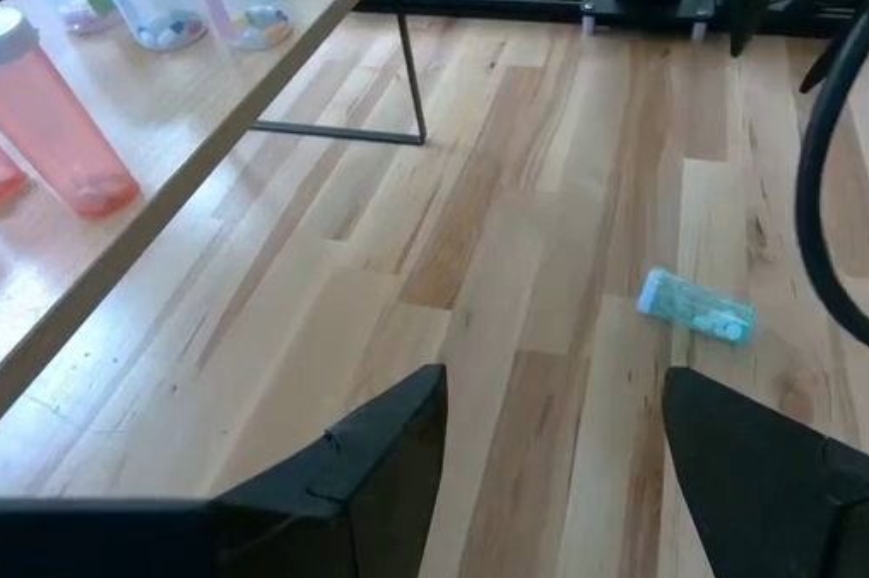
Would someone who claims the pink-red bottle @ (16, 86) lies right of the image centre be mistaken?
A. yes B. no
A.
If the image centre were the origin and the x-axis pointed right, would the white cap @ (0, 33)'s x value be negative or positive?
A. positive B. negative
B.
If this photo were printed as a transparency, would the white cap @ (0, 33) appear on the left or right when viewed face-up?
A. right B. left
B.
